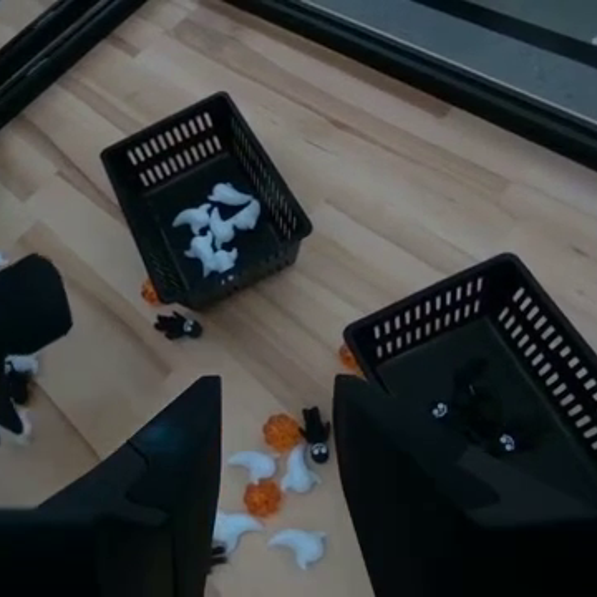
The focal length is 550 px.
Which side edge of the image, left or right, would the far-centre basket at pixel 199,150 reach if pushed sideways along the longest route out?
Right.
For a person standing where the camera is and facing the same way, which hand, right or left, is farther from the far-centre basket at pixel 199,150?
Right.
